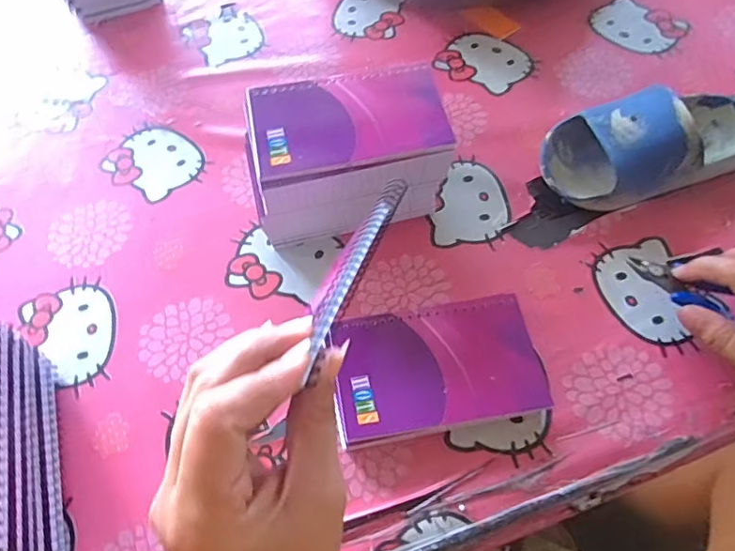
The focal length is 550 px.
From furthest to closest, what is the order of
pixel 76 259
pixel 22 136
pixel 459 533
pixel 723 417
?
pixel 22 136, pixel 76 259, pixel 723 417, pixel 459 533

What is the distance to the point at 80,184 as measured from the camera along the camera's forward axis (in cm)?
45.5

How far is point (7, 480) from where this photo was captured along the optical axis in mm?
288

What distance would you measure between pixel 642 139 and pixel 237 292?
0.321m

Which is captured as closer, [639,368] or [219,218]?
[639,368]

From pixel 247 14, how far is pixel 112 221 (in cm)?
27.0

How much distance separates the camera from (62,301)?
40.4cm

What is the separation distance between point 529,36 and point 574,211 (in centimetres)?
20.6

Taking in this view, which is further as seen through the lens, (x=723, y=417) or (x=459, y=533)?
(x=723, y=417)

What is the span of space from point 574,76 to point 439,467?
37.1 cm

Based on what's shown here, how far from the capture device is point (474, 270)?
1.385 ft

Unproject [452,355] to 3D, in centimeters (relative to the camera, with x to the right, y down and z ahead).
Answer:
(5.5, 5.2, 37.2)

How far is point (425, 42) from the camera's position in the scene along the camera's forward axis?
1.764 feet

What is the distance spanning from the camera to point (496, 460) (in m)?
0.356

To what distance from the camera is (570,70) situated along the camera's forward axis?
51.7 centimetres

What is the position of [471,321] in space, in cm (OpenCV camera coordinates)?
(6.9, 3.1, 38.4)

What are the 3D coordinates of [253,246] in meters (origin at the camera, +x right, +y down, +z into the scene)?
(-0.090, -0.023, 0.428)

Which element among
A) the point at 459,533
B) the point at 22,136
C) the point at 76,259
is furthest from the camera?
the point at 22,136

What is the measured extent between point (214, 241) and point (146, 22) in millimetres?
294

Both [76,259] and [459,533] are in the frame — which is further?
[76,259]

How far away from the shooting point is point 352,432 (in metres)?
0.347

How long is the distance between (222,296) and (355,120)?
0.532 feet

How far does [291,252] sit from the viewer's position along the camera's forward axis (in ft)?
1.404
